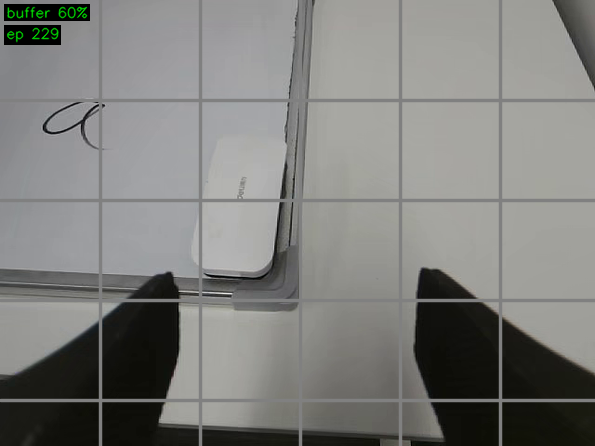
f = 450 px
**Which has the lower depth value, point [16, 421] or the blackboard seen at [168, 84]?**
point [16, 421]

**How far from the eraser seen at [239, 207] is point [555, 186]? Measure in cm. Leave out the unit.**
27.5

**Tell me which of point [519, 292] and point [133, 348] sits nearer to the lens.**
point [133, 348]

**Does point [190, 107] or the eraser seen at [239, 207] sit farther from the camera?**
point [190, 107]

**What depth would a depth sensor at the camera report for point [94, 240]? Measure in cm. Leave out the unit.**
37.4

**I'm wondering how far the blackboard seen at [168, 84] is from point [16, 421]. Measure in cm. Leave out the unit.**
46.2

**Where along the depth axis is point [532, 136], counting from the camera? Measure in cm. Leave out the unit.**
43.5

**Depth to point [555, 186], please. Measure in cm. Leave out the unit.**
40.1

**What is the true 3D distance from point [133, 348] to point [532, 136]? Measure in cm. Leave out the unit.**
43.8

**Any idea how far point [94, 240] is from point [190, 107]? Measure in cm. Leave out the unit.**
16.6

